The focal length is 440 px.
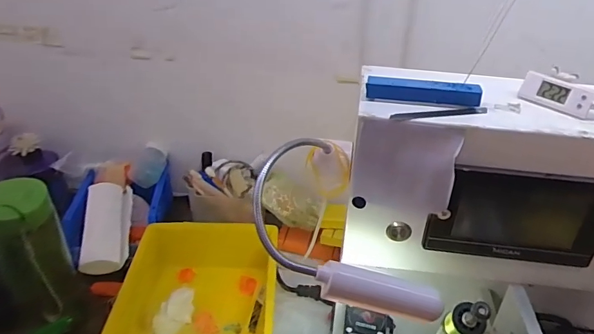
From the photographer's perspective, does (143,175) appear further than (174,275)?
Yes

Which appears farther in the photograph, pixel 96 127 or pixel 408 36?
pixel 96 127

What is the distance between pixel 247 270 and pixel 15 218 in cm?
29.9

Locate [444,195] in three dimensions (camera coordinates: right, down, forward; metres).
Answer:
(0.115, 0.022, 0.339)

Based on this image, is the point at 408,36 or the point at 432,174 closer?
the point at 432,174

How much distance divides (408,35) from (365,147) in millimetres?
304

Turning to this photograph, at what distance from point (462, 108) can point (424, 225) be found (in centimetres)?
10.2

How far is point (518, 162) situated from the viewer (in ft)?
1.08

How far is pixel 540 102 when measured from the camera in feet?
1.11

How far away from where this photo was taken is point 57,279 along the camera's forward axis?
53.7 cm

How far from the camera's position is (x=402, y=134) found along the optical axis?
1.054 feet

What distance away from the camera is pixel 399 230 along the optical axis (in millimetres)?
373

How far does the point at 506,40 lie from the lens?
1.891ft

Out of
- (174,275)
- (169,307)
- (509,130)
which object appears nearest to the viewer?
(509,130)

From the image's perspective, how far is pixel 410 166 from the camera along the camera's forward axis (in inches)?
13.16

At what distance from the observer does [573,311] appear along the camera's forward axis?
48.8 cm

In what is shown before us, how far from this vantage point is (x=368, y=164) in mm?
343

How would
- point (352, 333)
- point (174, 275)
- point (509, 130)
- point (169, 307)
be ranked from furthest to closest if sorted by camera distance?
point (174, 275) → point (169, 307) → point (352, 333) → point (509, 130)

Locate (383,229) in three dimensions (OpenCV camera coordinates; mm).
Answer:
(75, 54, 378)

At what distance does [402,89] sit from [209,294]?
0.45 m

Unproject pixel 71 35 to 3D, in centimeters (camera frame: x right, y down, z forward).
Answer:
(-35.6, -20.9, 71.0)

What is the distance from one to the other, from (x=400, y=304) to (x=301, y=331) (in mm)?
327

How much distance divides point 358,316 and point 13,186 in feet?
1.28
